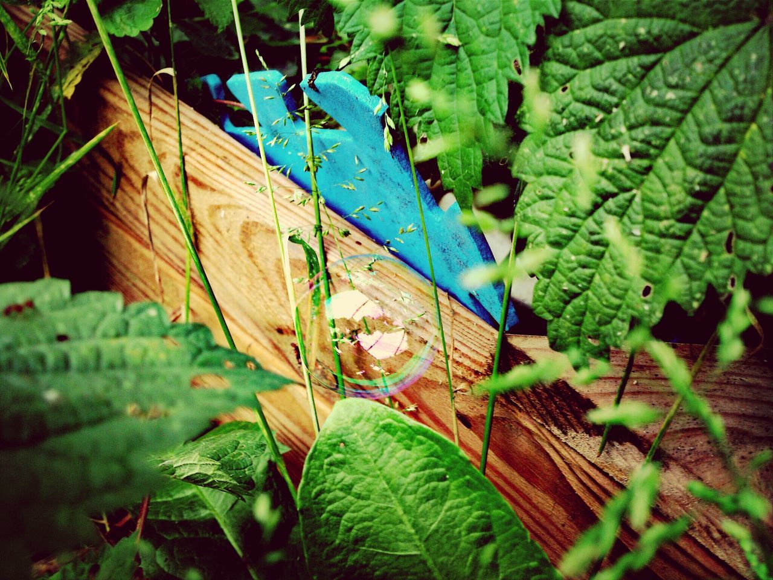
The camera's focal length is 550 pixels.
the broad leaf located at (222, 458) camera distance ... 0.177 m.
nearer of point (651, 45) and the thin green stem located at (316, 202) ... Point (651, 45).
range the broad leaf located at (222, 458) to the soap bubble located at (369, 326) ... 0.064 m.
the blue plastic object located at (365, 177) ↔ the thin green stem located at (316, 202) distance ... 0.022 m.
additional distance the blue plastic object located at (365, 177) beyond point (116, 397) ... 0.088 m.
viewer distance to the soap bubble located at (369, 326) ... 0.190 m.
